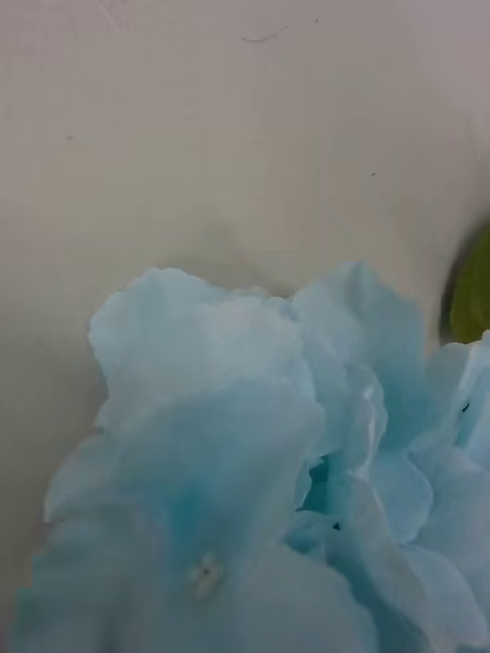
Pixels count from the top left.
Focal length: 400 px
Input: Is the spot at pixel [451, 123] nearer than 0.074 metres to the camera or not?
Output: no
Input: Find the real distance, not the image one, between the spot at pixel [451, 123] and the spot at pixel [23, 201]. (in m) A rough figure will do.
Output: approx 0.12 metres
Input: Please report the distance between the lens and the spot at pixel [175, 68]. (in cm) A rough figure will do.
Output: Somewhere near 9 centimetres.
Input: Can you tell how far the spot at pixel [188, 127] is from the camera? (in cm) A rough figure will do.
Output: Looks like 9 centimetres.
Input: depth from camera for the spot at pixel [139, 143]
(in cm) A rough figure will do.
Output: About 9 centimetres.
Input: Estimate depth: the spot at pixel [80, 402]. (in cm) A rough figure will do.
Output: Depth: 10 centimetres.
